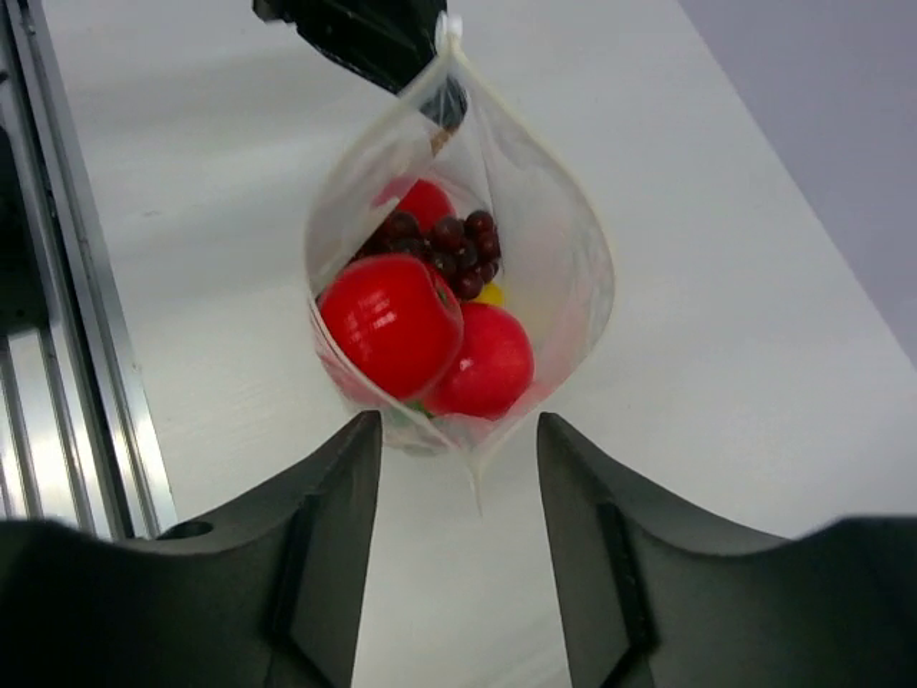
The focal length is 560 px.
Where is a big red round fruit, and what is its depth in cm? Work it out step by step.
Pixel: (390, 311)
Opposite edges: (344, 268), (444, 369)
Apparent size = √((444 - 344)² + (369 - 268)²) = 142 px
True size ≈ 6.6 cm
Distance = focal length · true size / apparent size = 560 · 6.6 / 142 = 26.0 cm
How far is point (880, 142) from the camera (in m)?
0.543
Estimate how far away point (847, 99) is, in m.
0.559
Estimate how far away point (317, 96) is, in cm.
56.3
